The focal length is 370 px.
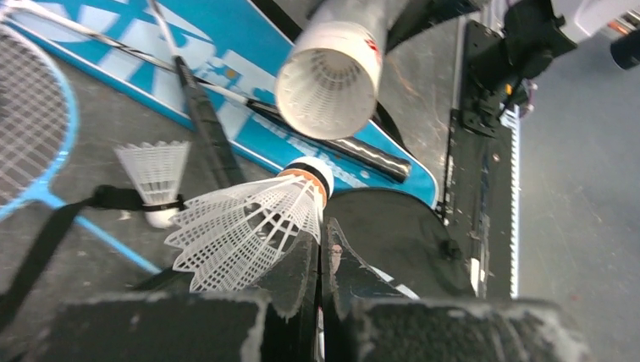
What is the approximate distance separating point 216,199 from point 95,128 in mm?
256

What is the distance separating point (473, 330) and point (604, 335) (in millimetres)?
670

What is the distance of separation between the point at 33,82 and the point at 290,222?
1.043ft

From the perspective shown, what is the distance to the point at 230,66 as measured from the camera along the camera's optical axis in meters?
0.401

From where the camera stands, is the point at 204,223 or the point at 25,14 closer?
the point at 204,223

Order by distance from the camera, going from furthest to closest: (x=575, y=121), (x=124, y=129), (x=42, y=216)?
1. (x=575, y=121)
2. (x=124, y=129)
3. (x=42, y=216)

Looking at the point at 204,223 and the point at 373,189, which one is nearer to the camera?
the point at 204,223

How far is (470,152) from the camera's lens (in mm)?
519

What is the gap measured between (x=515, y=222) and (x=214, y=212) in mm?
483

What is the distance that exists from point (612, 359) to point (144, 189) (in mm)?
658

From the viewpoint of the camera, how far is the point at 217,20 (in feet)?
1.357

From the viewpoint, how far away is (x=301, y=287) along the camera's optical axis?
80mm

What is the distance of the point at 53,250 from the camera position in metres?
0.287

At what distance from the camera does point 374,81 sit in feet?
0.738

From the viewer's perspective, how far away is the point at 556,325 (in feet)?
0.105

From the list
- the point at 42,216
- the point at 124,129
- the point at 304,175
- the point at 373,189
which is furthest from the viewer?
the point at 373,189

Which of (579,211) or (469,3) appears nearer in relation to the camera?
(469,3)

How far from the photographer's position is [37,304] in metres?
0.300

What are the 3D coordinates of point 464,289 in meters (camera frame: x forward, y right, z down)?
(0.397, 0.158, 0.119)

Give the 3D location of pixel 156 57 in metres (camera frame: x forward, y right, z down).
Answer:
(0.369, -0.165, -0.124)

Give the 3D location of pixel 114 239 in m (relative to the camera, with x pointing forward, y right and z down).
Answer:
(0.309, -0.172, 0.049)

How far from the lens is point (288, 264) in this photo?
0.096 meters

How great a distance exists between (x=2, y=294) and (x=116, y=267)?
7.9 centimetres
